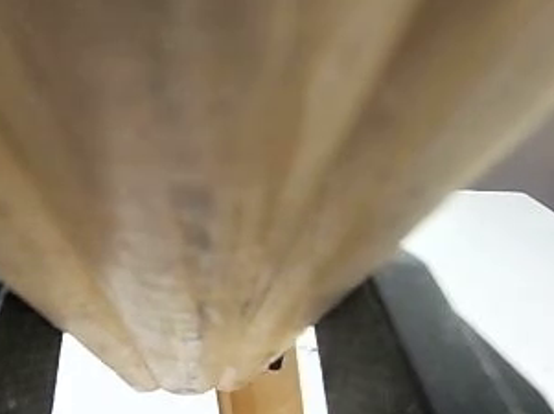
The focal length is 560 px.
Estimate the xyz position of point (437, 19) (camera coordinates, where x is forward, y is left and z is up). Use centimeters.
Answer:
(4.7, -1.3, 1.5)

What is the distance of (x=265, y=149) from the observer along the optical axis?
0.176 feet

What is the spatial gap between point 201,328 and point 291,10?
1.91 inches

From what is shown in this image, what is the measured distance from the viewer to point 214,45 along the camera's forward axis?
0.143 feet

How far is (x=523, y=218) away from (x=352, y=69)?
91.4 cm

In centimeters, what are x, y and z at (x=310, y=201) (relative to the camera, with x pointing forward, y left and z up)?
(6.1, -0.3, 0.1)

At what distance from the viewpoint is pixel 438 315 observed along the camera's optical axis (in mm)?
71

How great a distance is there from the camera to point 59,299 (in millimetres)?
68

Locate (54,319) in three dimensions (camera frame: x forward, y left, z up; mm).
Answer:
(76, 31, -16)

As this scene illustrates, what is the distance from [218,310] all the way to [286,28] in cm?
4.1

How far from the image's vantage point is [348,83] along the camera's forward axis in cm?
5.0

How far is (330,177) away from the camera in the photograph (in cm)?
5.9

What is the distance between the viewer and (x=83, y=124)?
0.048m

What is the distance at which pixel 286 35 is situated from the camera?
0.146 feet

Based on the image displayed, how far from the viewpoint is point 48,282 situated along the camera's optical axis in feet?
0.211
